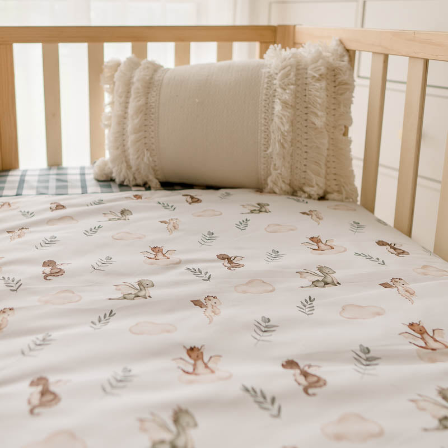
The vertical wooden slat near <410, 143> vs the point at <236, 277>: how much deeper into the scene is the first in feet? Number only. 0.8
The cream pillow near <233, 123> vs the point at <201, 256>: how much deeper into the scene is the first in feet? Number only. 1.1
Please compare the point at <173, 101> and the point at <445, 46> and say which is nearer to the camera. point at <445, 46>
The vertical wooden slat near <410, 143> is how far from the cream pillow near <233, 123> in feet? Number only. 1.2
